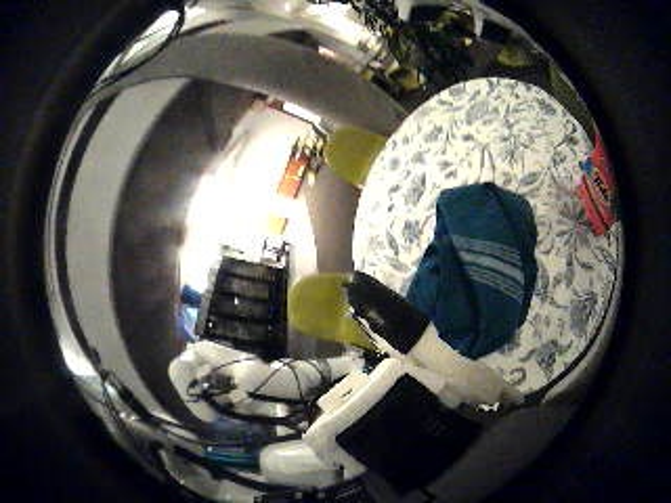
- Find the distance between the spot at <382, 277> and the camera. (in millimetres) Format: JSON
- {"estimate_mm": 495}
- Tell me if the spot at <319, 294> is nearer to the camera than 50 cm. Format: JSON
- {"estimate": false}
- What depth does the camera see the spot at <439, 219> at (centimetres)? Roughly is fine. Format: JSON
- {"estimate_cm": 33}
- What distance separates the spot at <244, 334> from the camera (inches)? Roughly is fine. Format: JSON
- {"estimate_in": 114}
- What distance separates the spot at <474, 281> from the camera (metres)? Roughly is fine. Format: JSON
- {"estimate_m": 0.20}
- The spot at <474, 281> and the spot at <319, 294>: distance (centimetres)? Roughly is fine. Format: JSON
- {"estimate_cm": 96}
